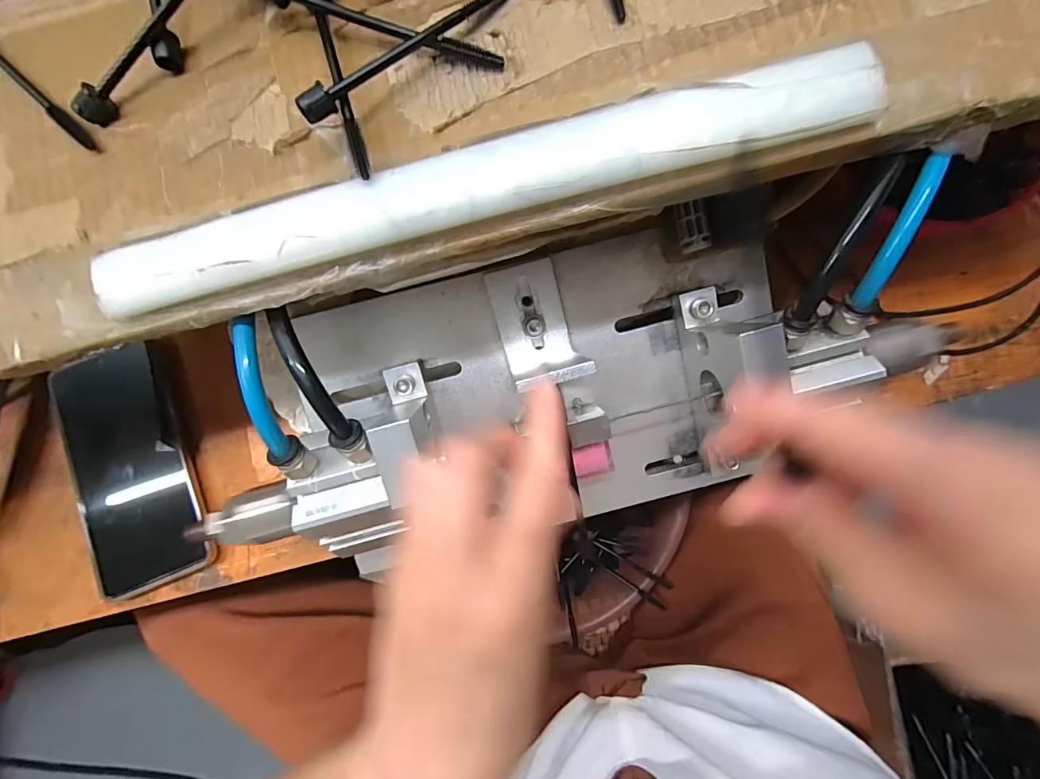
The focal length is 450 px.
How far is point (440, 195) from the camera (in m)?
0.16
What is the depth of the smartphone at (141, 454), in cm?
29.9
